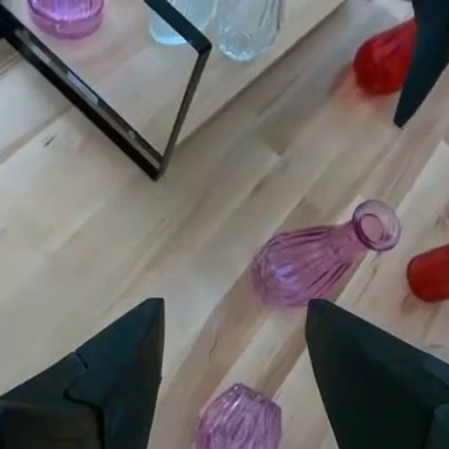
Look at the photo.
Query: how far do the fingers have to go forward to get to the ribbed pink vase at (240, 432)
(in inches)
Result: Looks like 5.7 inches.
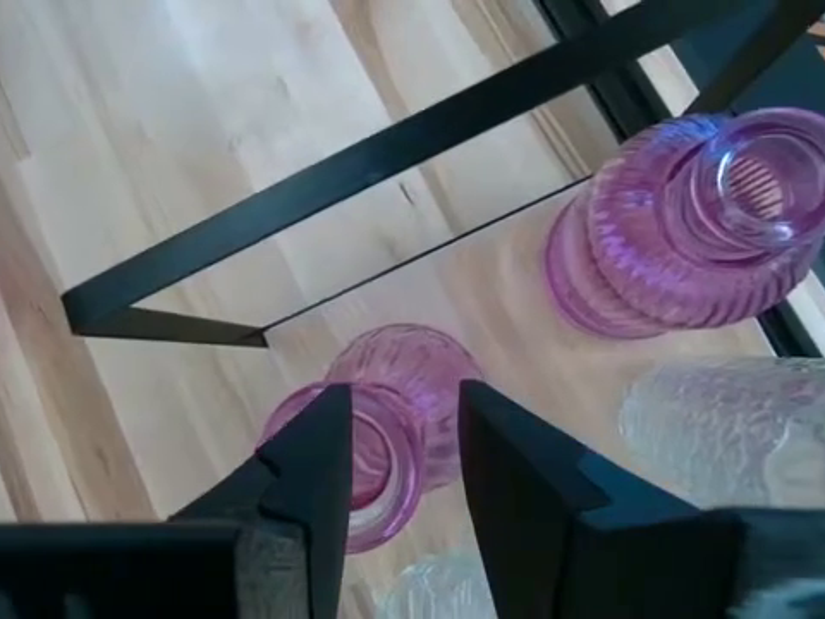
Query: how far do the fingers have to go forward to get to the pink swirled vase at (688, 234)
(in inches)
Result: Looks like 1.4 inches.
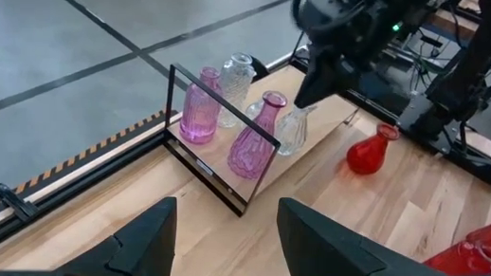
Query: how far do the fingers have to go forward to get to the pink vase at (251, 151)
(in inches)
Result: Looks like 13.8 inches.
